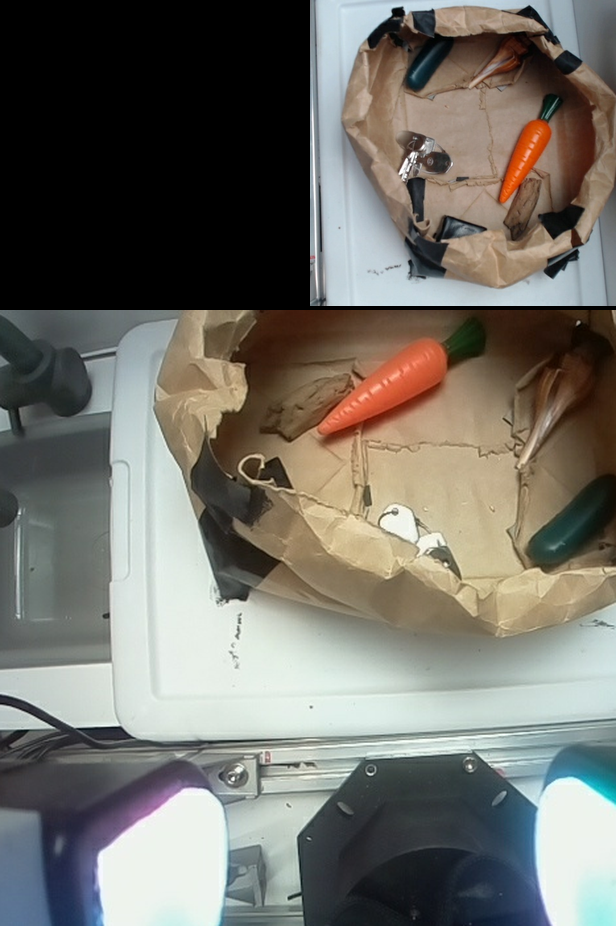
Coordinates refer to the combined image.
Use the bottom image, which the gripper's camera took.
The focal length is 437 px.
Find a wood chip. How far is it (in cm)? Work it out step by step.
Position in the image: (308, 400)
Edge pixels: (264, 433), (355, 375)
Size in the image = sqrt((355 - 264)^2 + (433 - 375)^2) = 108 px
Real size: about 7.5 cm
Depth = focal length * real size / size in the image = 437 * 7.5 / 108 = 30.3 cm
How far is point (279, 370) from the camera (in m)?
0.295
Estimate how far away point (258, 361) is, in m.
0.293
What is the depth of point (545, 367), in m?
0.267
